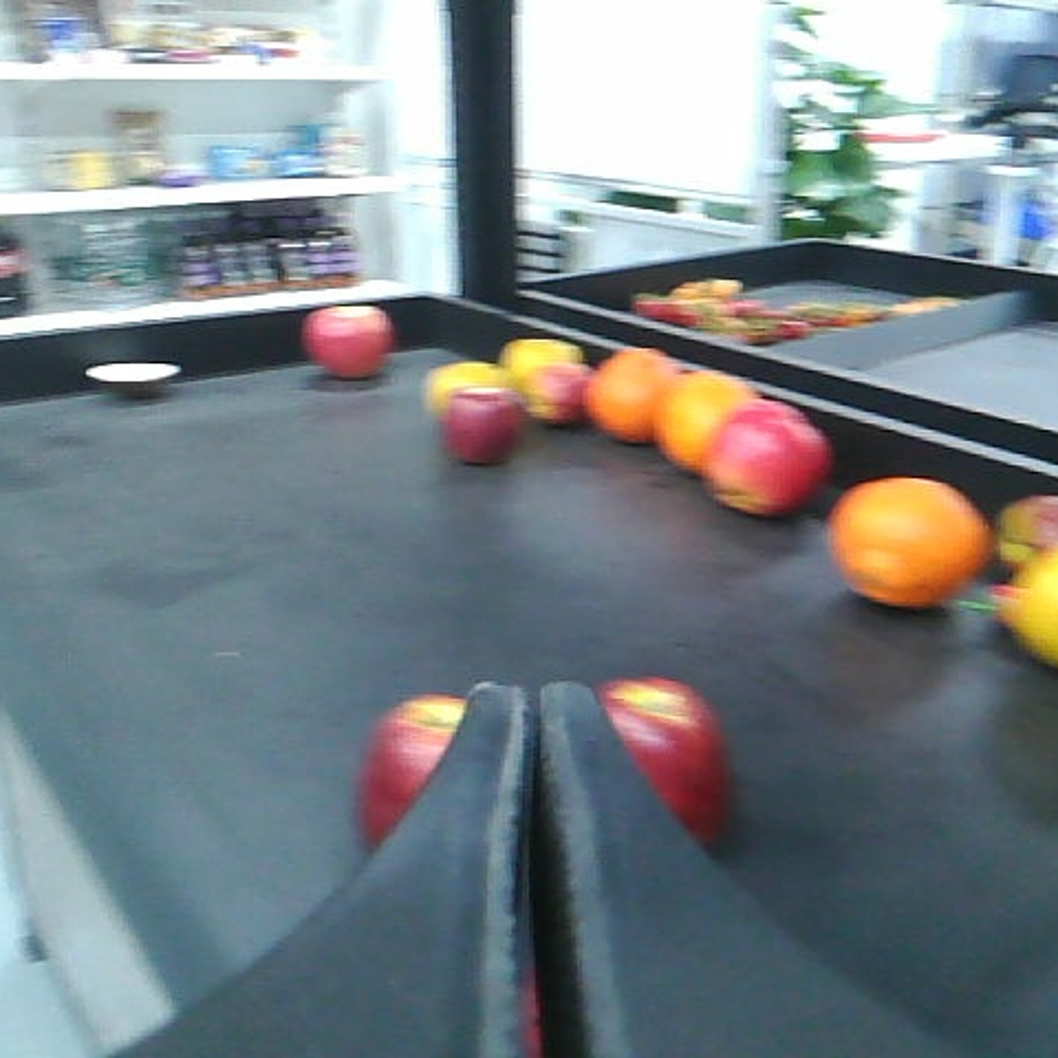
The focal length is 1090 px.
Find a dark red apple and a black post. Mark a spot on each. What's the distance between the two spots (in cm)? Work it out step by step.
Dark red apple: at (411, 739), depth ≈ 48.8 cm
Black post: at (488, 93), depth ≈ 137.4 cm
Offset across the image ≈ 61.3 cm
Depth offset = 137.4 - 48.8 = 88.6 cm
Distance = √(offset across the image² + depth offset²) = √(61.3² + 88.6²) = 107.7 cm
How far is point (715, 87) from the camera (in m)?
1.900
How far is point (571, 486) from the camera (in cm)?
99.9
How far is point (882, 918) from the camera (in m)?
0.492
